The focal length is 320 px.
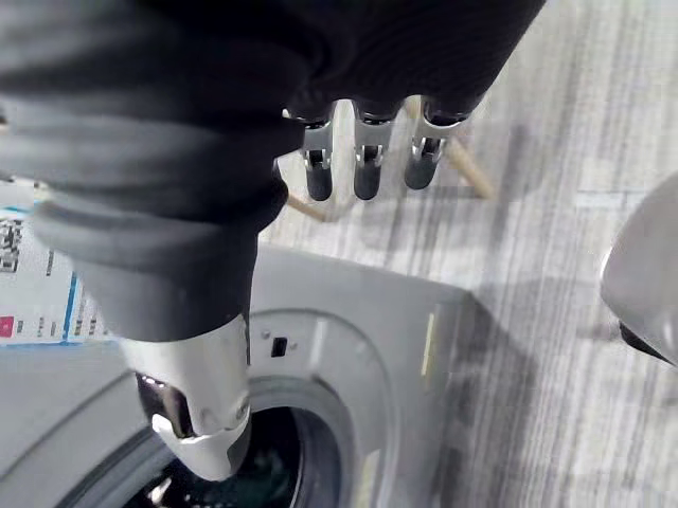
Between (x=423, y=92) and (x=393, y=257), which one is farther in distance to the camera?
(x=393, y=257)

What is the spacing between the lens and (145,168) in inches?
1.61

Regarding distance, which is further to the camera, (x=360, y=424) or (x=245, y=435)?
(x=360, y=424)

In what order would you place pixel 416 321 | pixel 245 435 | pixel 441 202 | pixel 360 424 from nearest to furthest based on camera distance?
pixel 245 435, pixel 360 424, pixel 416 321, pixel 441 202

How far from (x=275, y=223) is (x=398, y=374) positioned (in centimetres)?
66.8

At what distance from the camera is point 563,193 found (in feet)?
1.683

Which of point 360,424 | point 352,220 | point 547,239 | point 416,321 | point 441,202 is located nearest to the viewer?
point 360,424

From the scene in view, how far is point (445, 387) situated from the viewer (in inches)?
21.46

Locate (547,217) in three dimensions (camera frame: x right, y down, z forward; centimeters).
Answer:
(35.3, -7.8, 52.3)

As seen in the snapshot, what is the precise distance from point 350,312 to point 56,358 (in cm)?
23.3

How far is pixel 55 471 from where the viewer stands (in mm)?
160

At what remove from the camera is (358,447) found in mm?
380

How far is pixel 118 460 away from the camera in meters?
0.185

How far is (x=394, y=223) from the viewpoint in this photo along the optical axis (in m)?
0.708

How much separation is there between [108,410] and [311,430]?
0.230 metres

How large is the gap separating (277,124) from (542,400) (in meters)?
0.602

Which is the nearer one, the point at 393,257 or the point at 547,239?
the point at 547,239

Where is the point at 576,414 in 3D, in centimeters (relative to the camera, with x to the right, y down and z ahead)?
(35.9, 21.7, 46.5)

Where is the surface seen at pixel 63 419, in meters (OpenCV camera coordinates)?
(-0.134, 0.078, 0.160)

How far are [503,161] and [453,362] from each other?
371 millimetres

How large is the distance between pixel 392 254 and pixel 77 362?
0.603 meters

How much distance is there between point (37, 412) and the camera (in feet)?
0.497

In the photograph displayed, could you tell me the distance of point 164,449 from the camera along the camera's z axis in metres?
0.205
